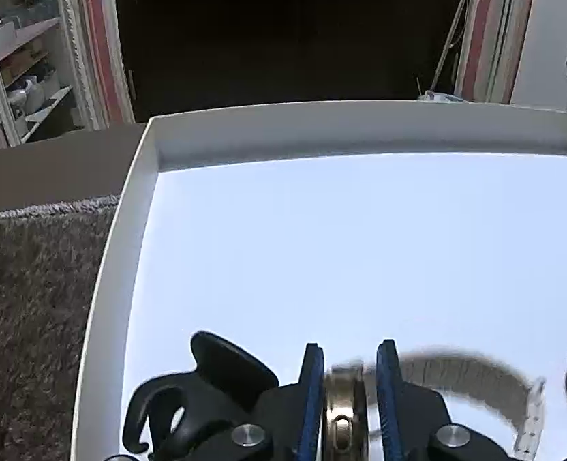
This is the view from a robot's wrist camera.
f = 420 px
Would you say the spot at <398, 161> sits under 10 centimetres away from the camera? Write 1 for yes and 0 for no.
0
